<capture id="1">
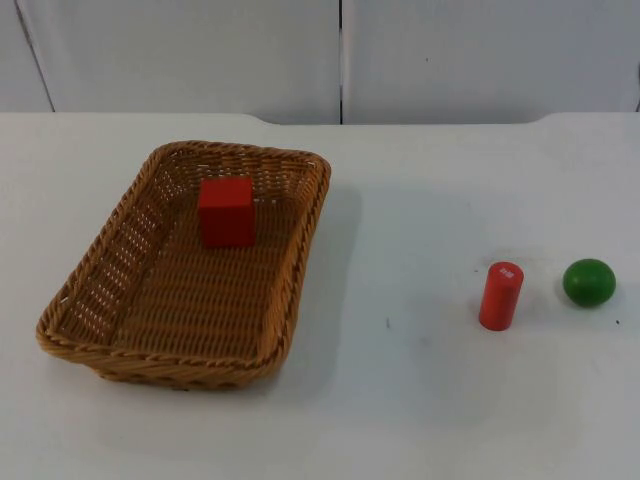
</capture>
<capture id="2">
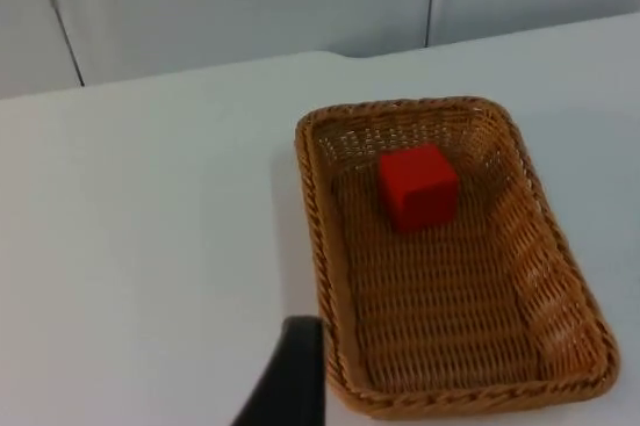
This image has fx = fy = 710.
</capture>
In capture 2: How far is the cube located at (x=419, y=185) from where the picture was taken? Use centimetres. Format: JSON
{"estimate_cm": 56.2}
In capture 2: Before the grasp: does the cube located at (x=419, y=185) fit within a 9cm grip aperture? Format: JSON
{"estimate": true}
